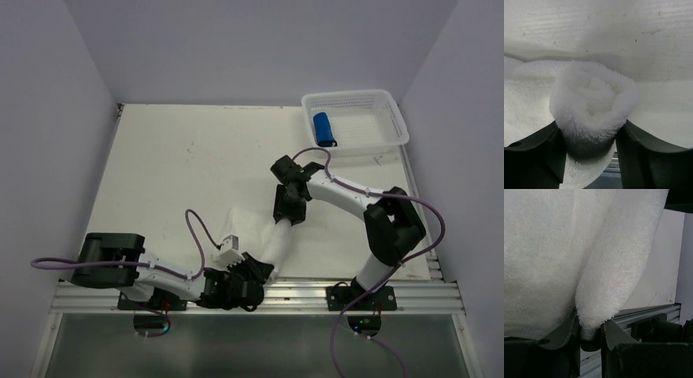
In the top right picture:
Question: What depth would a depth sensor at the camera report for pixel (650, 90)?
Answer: 6.8 in

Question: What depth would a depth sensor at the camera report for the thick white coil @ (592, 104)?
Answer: 4.8 in

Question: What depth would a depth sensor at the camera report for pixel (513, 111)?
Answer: 7.4 in

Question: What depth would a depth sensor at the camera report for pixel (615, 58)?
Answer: 5.9 in

